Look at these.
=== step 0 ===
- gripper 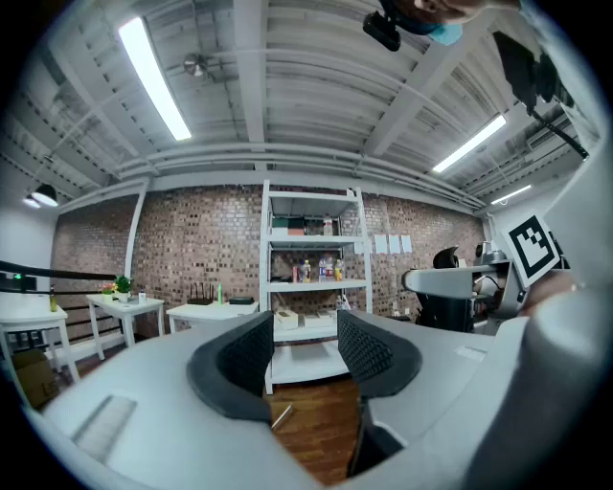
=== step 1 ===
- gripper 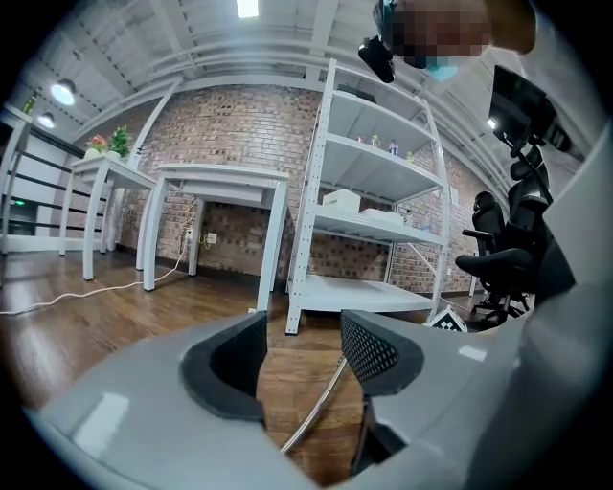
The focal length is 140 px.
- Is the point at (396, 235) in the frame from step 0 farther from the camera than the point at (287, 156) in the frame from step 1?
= yes
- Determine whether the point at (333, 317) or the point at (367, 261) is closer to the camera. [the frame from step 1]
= point at (333, 317)
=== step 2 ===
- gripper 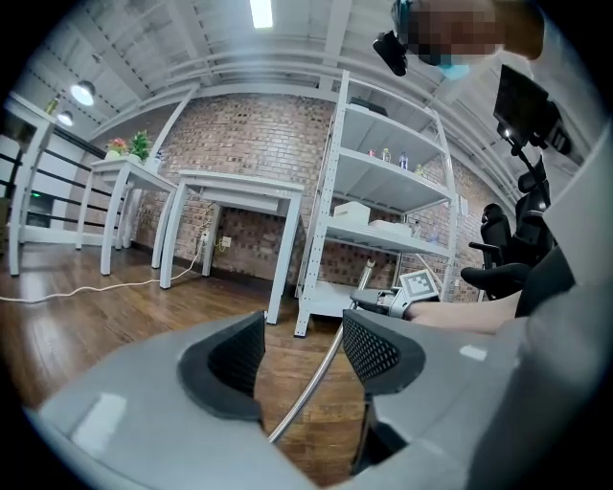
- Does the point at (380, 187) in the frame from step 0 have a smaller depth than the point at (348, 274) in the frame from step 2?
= no
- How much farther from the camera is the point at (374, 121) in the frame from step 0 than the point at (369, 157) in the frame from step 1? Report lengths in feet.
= 2.4
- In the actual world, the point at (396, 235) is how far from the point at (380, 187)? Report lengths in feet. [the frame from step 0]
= 3.0
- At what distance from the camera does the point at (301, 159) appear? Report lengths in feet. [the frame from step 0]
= 5.6
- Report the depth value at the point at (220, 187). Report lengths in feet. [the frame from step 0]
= 5.9
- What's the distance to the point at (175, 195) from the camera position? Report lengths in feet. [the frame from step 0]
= 5.3
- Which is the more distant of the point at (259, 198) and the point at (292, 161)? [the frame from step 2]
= point at (292, 161)
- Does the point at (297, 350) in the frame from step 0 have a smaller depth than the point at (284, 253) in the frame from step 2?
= no
